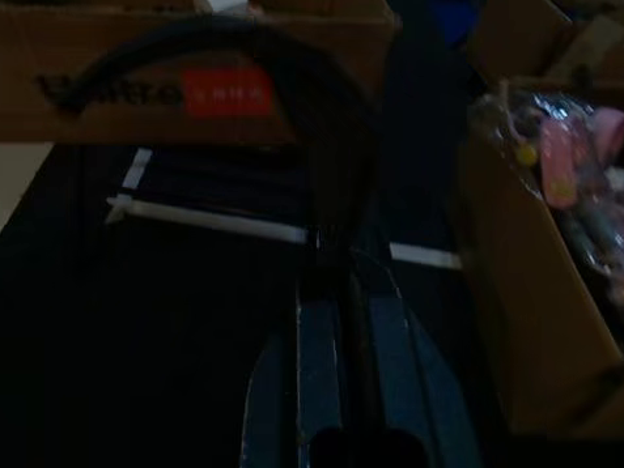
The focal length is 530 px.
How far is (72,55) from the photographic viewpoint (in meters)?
0.448

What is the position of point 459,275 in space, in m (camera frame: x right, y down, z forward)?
(0.260, 0.071, 0.954)

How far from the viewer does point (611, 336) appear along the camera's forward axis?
1.872ft

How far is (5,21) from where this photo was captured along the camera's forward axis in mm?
419

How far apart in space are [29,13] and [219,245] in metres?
0.563

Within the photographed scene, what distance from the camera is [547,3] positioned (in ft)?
3.471

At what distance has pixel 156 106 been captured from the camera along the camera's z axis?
1.677 feet

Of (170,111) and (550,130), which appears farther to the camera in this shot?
(550,130)

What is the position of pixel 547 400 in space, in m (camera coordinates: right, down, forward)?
(0.281, 0.198, 0.659)

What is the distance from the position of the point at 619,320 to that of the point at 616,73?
59.0cm

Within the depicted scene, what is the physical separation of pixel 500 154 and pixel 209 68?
0.441 m

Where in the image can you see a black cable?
(232, 34)

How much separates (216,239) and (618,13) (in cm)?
90.0

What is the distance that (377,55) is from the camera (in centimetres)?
49.2

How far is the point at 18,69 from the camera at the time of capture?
1.509 feet

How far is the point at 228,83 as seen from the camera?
494 millimetres

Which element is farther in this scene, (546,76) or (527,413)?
(546,76)

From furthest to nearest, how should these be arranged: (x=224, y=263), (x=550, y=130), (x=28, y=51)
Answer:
(x=224, y=263)
(x=550, y=130)
(x=28, y=51)
